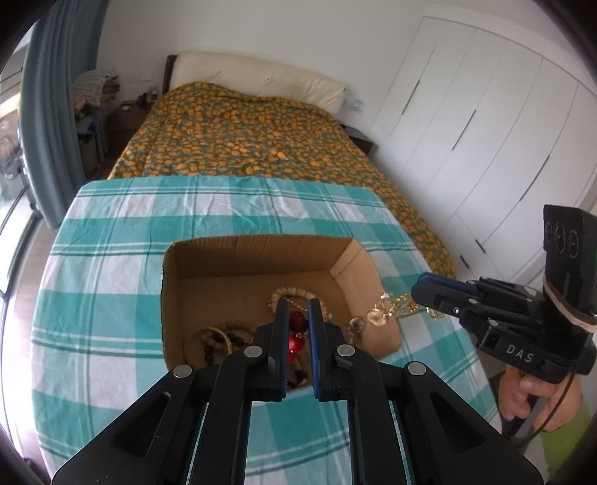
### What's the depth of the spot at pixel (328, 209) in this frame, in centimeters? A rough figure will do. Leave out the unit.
57

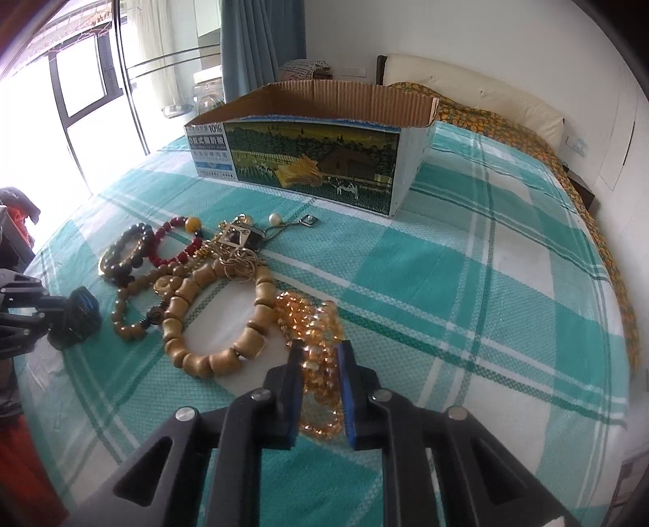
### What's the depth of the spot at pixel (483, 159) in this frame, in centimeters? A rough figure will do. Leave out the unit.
32

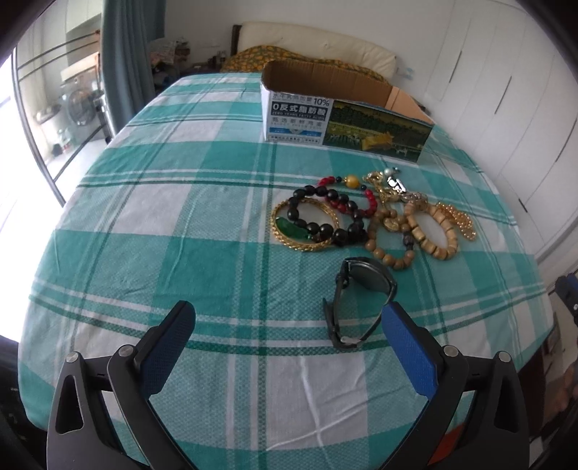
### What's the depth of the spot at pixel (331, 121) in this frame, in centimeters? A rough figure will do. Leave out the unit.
28

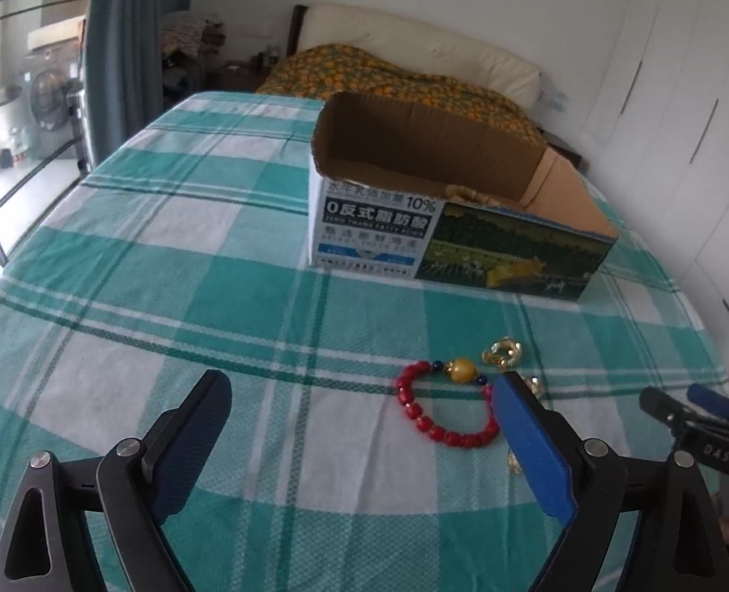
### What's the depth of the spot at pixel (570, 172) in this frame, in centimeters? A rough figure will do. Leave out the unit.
35

